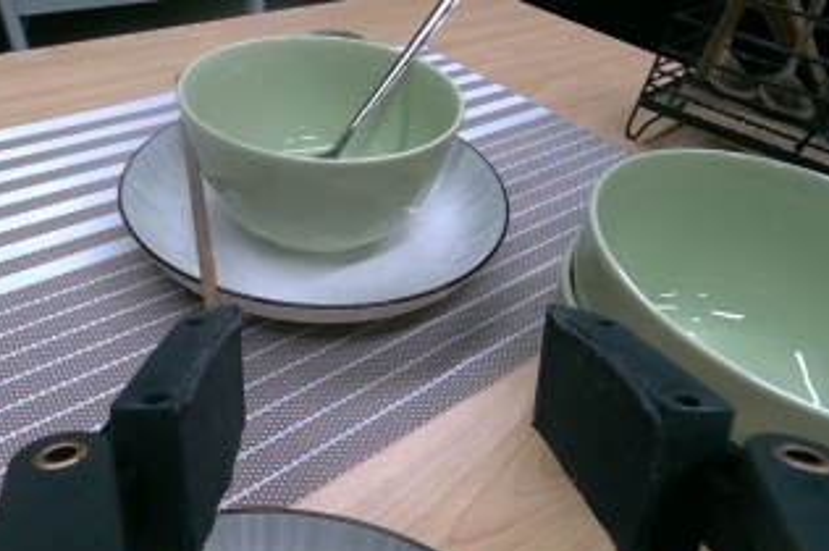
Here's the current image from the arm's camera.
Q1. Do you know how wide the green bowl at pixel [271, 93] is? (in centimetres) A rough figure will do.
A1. That'd be about 10 centimetres.

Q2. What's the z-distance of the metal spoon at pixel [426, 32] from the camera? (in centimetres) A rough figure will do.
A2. The metal spoon at pixel [426, 32] sits about 27 centimetres away.

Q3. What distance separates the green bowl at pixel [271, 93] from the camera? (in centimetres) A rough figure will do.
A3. The depth is 28 centimetres.

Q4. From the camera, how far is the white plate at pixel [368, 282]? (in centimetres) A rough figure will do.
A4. About 26 centimetres.

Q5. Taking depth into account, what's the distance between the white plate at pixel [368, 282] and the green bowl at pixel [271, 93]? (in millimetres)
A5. 111 millimetres or so.

